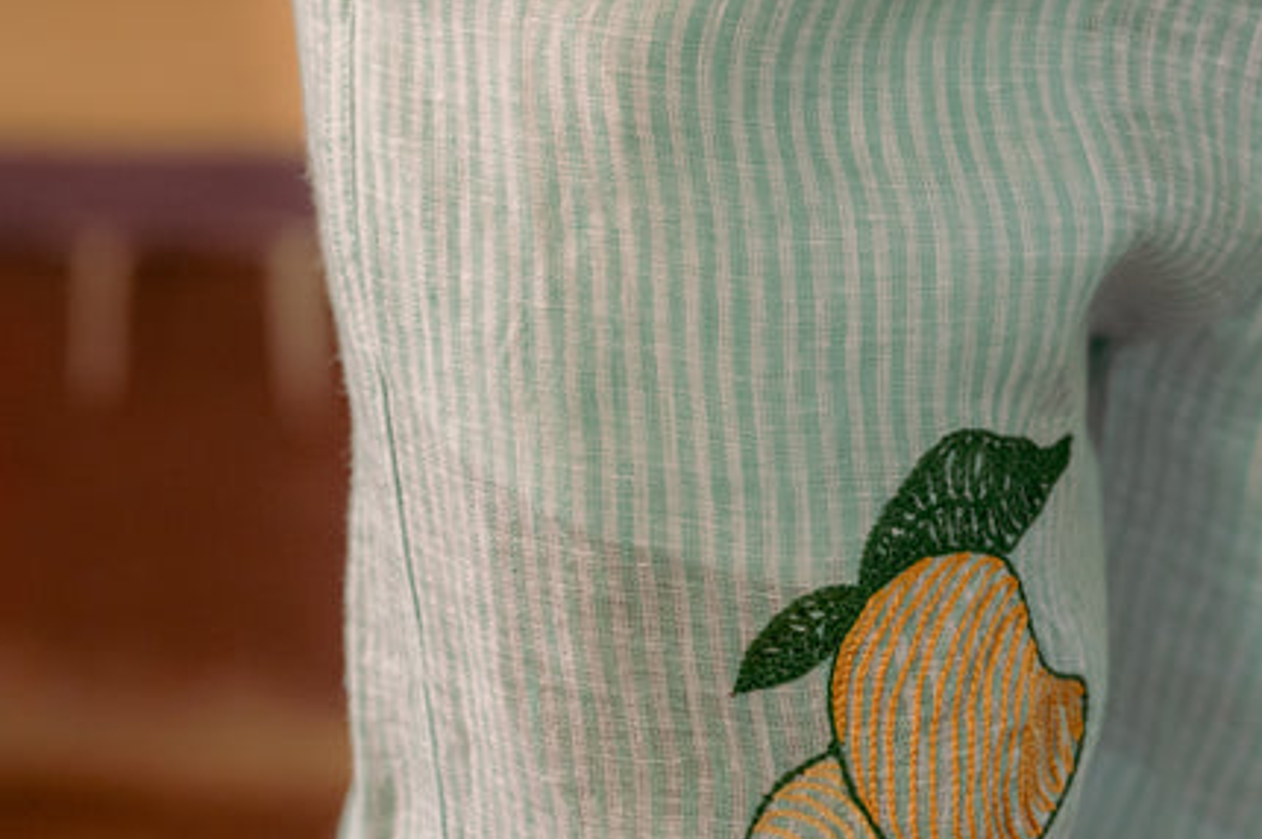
> Is the camera more than 50cm away from the orange embroidered fruit seen at (955,720)? Return a boolean.
True
> Work out how far the linen shorts seen at (964,371) is from the camera's viewpoint.
100.5cm
> how far away is the embroidered mango seen at (896,737) from the camera in this shot
100.5cm
> How far is the green embroidered mango leaf seen at (964,503) from me, looking through this camera?
101.0cm
> camera to the spot at (846,576) distance pls
99.4cm
